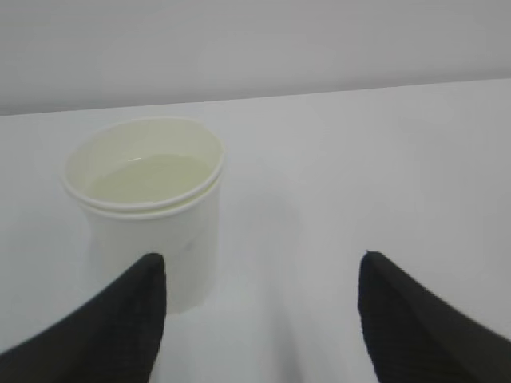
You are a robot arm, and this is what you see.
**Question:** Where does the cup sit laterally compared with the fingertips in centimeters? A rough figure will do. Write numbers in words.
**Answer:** Left four centimetres

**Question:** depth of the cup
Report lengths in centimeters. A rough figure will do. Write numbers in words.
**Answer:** Seventeen centimetres

